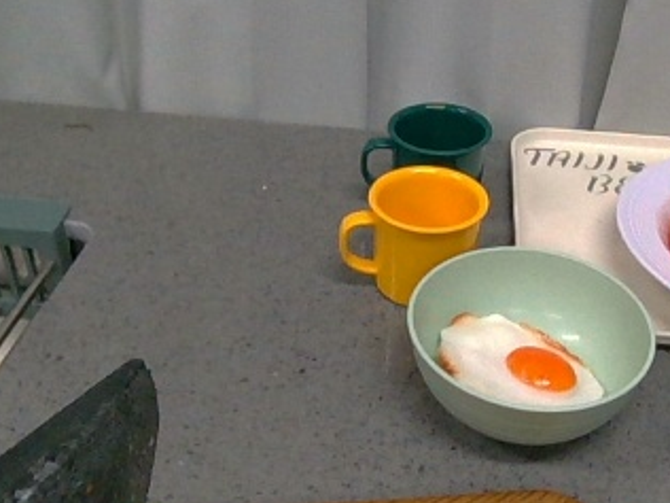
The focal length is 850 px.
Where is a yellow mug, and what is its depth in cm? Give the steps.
Location: (429, 209)
Edge pixels: (372, 275), (461, 172)
Size in the image = sqrt((461 - 372)**2 + (275 - 172)**2) = 136 px
Physical size ~ 9.1 cm
Distance = focal length * physical size / size in the image = 850 * 9.1 / 136 = 56.9 cm
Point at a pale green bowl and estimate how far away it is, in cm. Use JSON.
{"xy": [560, 293], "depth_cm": 51.6}
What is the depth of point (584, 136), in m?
0.747
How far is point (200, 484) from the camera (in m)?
0.427
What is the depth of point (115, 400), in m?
0.089
